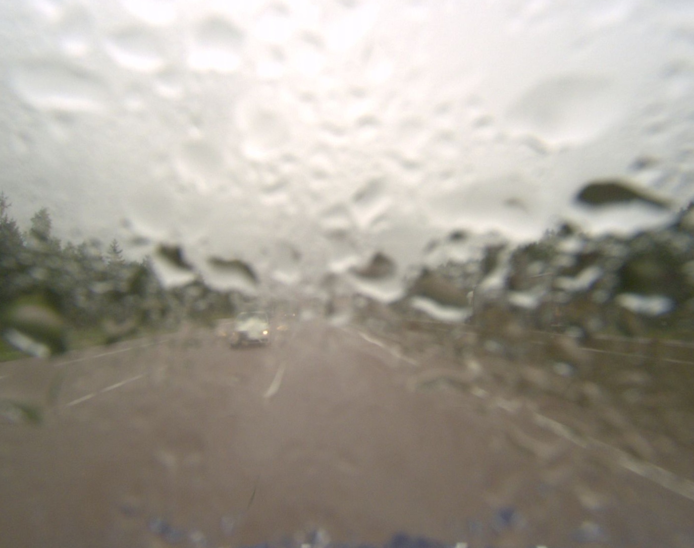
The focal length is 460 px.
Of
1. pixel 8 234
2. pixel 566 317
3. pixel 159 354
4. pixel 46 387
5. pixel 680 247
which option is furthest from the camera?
pixel 680 247

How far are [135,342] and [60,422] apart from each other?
1974cm

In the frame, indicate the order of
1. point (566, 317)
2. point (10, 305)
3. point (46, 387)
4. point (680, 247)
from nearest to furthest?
point (46, 387) < point (566, 317) < point (10, 305) < point (680, 247)

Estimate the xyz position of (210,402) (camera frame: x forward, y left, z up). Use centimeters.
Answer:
(805, 257, -236)

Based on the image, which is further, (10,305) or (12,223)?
(12,223)

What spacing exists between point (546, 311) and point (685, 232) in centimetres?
4240

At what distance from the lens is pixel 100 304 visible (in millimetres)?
53356

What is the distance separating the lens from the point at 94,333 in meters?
44.6

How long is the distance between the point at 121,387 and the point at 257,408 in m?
4.39

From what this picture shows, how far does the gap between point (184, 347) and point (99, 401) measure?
13376 mm

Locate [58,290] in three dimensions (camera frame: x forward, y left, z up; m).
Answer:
(41.53, 27.92, -1.64)

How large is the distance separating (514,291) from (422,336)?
877 inches

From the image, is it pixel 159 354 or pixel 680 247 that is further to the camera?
pixel 680 247

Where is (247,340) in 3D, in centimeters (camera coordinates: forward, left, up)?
(1922, 443, -291)

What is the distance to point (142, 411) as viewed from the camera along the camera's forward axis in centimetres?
754

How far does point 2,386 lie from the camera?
10.5 meters

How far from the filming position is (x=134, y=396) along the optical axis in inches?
344

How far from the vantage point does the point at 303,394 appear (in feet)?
28.5

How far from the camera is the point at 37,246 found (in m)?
43.3

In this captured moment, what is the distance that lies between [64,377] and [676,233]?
232 ft

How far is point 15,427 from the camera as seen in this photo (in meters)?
6.41

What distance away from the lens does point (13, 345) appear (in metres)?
27.9

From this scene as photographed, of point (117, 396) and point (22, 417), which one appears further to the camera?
point (117, 396)
